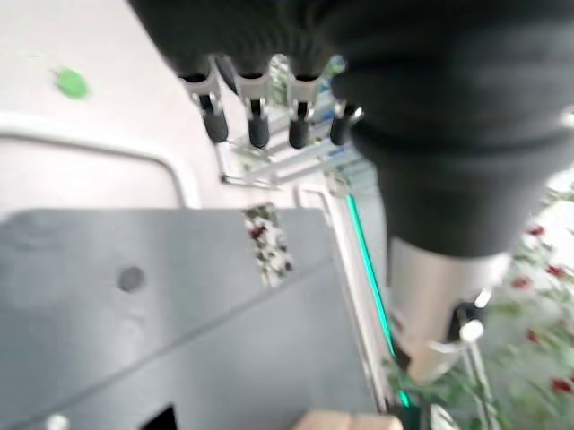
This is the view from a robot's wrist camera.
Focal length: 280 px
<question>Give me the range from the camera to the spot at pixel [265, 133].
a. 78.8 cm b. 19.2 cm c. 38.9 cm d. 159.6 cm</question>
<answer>b.</answer>
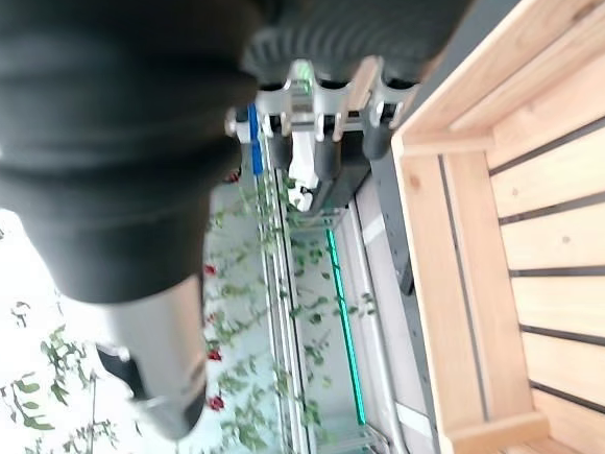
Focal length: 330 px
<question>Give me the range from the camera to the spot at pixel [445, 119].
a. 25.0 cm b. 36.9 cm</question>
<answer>b.</answer>
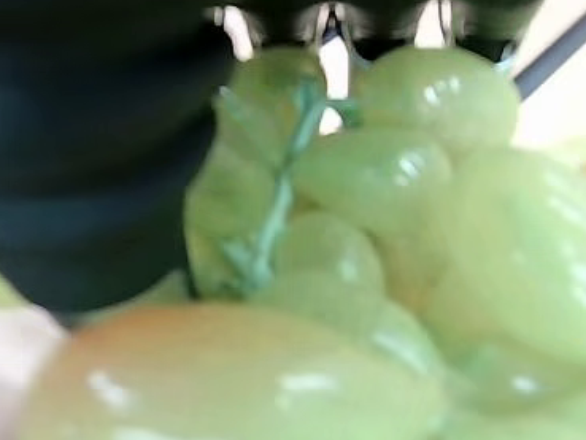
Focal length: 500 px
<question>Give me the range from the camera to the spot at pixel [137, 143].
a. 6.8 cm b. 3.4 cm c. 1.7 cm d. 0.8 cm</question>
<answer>a.</answer>
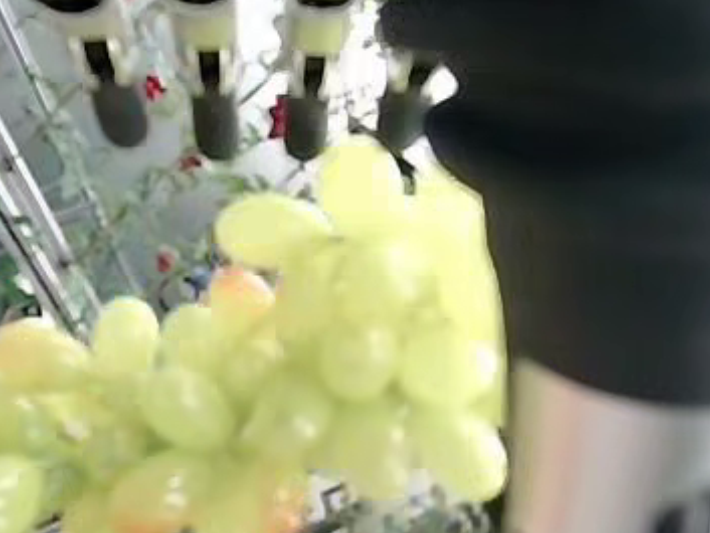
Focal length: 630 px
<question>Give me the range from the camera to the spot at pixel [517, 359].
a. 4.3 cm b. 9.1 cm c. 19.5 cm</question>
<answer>b.</answer>
